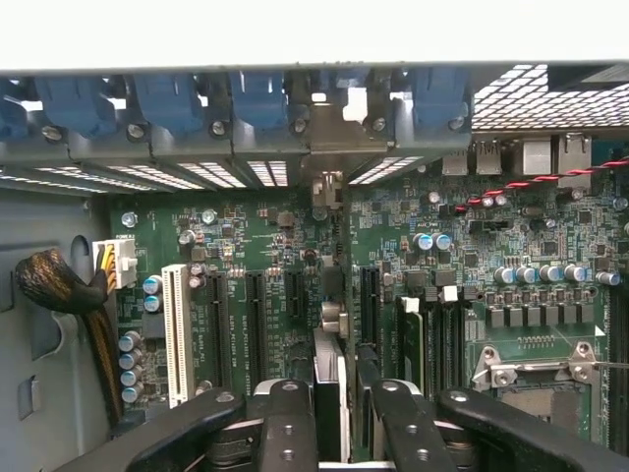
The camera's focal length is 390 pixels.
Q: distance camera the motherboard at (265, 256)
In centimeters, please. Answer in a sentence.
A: The camera is separated from the motherboard at (265, 256) by 20.8 cm.
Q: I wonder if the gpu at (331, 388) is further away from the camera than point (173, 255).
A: No.
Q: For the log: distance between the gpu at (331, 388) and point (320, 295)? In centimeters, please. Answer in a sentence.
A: Measured in 3D, the distance from the gpu at (331, 388) to point (320, 295) is 8.8 cm.
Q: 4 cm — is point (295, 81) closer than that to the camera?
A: No.
